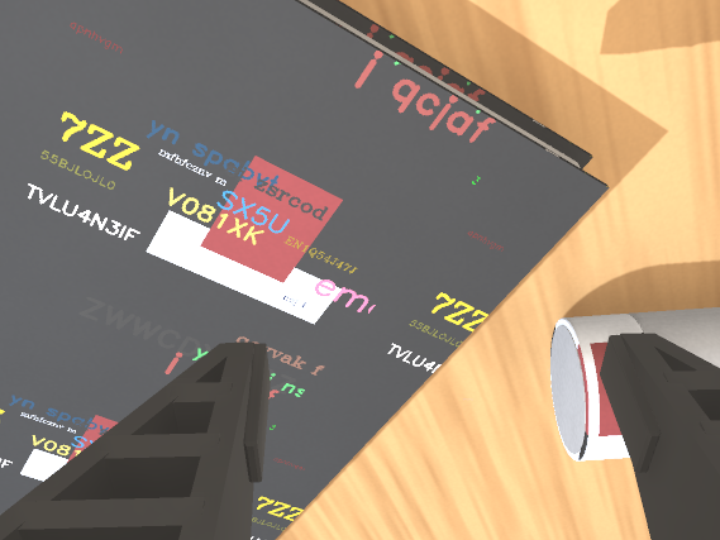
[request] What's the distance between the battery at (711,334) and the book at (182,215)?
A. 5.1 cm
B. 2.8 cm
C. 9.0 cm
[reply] C
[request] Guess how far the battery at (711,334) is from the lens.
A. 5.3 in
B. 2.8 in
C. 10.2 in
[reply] A
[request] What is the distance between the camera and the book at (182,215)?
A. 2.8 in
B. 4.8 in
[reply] B
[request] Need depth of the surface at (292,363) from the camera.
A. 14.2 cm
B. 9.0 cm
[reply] A
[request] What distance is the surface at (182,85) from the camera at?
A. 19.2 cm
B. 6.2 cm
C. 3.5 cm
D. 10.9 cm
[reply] D
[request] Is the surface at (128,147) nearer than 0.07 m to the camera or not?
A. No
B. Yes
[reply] A
